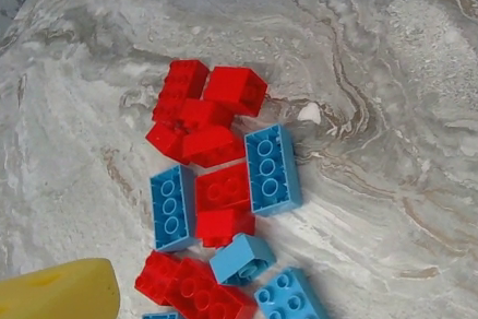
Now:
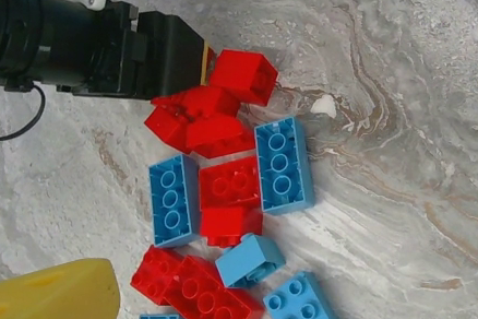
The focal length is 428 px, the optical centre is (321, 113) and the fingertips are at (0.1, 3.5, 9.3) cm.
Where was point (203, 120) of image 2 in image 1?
[197, 132]
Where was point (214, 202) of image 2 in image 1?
[208, 206]
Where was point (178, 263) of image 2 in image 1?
[177, 265]
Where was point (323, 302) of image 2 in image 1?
[310, 294]
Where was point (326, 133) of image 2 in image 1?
[312, 138]
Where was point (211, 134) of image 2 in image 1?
[205, 144]
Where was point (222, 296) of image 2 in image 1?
[216, 293]
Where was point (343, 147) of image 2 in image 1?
[328, 150]
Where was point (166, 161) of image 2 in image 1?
[165, 171]
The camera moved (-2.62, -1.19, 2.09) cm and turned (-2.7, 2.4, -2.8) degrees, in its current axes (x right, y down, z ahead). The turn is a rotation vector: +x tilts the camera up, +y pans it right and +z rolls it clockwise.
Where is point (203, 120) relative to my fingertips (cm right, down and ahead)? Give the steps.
Match in image 1: (197, 132)
Lens distortion: small
With the camera's turn undone = (197, 132) rotated by (2.7, -2.4, 2.8) degrees = (177, 105)
Disparity in x = 177 - 203 = -26 px
Pixels from centre = 177 - 321 = -144 px
Depth = (focal length × move right - pixels from centre × move ahead) / disparity = (428 × (-2.62) - (-144) × 2.09) / (-26) = (-1121.36 - (-300.96)) / (-26) = -820.4 / (-26) = 31.6 cm
Right of the camera = (x - centre x) × depth / focal length = (203 - 321) × 31.6 / 428 = -8.7 cm
Down from the camera = (y - centre y) × depth / focal length = (120 - 113) × 31.6 / 428 = 0.5 cm
Offset = (right, down, depth) - fingertips = (-8.7, 0.5, 31.6) - (0.1, 3.5, 9.3) = (-8.8, -3.0, 22.3) cm
Between the fingers? no
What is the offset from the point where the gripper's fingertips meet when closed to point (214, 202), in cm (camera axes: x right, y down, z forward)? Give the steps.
Match in image 1: (208, 206)
Lens distortion: small
With the camera's turn undone = (208, 206) rotated by (2.7, -2.4, 2.8) degrees = (186, 180)
Disparity in x = 186 - 214 = -28 px
Pixels from centre = 186 - 321 = -135 px
Depth = (focal length × move right - pixels from centre × move ahead) / disparity = (428 × (-2.62) - (-135) × 2.09) / (-28) = (-1121.36 - (-282.15)) / (-28) = -839.21 / (-28) = 30.0 cm
Right of the camera = (x - centre x) × depth / focal length = (214 - 321) × 30.0 / 428 = -7.5 cm
Down from the camera = (y - centre y) × depth / focal length = (202 - 113) × 30.0 / 428 = 6.2 cm
Offset = (right, down, depth) - fingertips = (-7.5, 6.2, 30.0) - (0.1, 3.5, 9.3) = (-7.6, 2.7, 20.7) cm
Between the fingers? no
